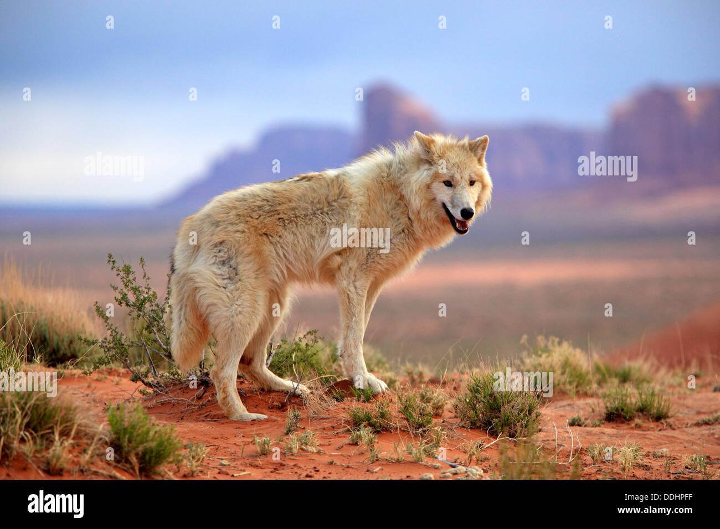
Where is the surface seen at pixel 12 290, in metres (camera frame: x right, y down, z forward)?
(-6.35, 0.48, 10.12)

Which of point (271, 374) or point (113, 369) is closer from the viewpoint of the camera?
point (271, 374)

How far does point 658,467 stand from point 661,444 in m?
1.16

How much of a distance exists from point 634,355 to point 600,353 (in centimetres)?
120

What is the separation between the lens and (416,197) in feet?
23.9

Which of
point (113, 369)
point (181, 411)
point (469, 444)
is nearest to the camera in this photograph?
point (469, 444)

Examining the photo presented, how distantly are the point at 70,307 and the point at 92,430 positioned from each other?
6752 mm

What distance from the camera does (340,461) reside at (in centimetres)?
520

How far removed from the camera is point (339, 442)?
5730mm

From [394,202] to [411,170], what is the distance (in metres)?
0.51

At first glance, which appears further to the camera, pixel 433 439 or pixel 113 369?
pixel 113 369

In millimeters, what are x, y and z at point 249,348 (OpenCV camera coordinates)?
(-1426, 1083, 7148)

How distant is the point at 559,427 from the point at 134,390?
5881 millimetres

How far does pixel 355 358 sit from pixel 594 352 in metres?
6.93

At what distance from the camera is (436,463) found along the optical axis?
204 inches

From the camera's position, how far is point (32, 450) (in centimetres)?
397

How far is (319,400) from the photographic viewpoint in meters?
6.63

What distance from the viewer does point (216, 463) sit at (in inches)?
193

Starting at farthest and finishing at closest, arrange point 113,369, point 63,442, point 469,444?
point 113,369, point 469,444, point 63,442

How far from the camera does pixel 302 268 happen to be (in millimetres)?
7020

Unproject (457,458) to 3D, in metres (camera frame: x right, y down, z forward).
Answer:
(0.96, 1.91, 5.46)

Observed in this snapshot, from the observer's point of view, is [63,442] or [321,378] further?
[321,378]

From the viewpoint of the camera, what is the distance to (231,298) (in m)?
6.32
